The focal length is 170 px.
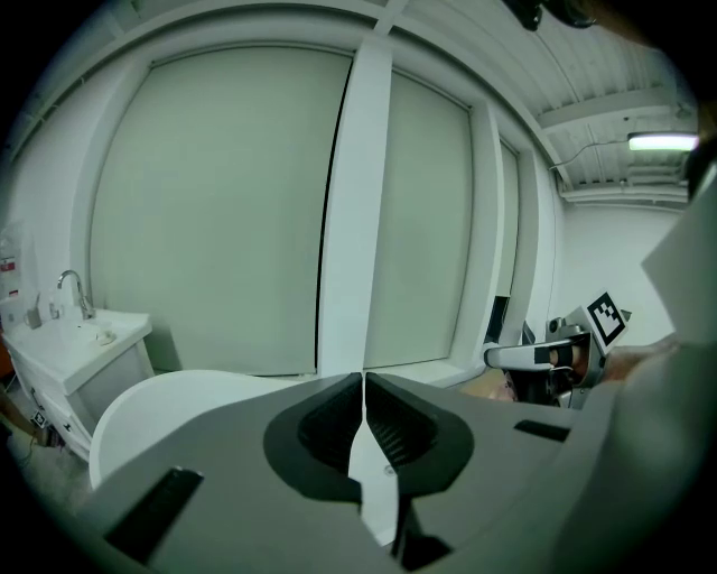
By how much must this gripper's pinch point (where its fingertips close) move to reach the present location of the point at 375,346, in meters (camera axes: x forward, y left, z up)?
(0.883, -0.083, -0.308)

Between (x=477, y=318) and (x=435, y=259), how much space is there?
1.678 feet

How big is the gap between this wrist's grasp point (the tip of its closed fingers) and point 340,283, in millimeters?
592

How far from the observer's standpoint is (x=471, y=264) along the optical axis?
1.074m

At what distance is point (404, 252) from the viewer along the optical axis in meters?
0.937

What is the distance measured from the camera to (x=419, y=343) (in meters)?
1.099

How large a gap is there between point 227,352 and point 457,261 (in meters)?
1.498

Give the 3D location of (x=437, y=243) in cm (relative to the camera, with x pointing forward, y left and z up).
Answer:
(99.6, -48.2, 27.7)

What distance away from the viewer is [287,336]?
80.7cm

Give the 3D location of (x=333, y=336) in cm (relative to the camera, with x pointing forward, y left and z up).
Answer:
(72.3, 12.2, -21.7)

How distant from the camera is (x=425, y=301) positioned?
1043 mm

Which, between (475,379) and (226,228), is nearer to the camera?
(226,228)

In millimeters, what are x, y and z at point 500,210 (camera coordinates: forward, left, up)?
(877, -923, 515)

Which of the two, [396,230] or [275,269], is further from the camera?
[396,230]

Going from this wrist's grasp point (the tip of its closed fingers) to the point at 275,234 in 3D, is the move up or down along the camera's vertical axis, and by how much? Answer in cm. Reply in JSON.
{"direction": "up", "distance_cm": 29.6}

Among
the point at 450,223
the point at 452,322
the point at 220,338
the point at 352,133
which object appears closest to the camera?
the point at 352,133

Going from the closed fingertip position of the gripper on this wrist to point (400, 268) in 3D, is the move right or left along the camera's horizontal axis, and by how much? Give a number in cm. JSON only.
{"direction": "right", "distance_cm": 21.8}

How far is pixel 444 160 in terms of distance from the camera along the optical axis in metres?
0.909

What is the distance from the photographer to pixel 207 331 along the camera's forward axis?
2.176ft

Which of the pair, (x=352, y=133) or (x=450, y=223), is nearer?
(x=352, y=133)

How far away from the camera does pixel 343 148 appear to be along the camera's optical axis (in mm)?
584

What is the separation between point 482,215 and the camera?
97.7 centimetres

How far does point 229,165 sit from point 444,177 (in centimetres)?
122.8

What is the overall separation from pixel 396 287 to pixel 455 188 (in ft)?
2.647

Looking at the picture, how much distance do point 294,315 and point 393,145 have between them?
109.2 cm

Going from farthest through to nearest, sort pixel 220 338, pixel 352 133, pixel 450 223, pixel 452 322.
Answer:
pixel 452 322 > pixel 450 223 > pixel 220 338 > pixel 352 133

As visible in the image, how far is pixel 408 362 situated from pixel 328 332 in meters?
0.693
